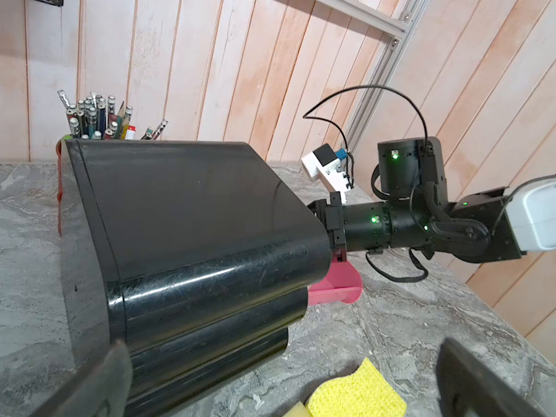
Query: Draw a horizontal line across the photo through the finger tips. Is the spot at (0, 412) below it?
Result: yes
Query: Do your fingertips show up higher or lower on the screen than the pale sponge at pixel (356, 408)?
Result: higher
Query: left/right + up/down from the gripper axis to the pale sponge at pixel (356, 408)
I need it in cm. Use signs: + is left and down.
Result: [-8.0, 27.0]
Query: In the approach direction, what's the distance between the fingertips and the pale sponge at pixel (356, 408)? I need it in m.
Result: 0.132
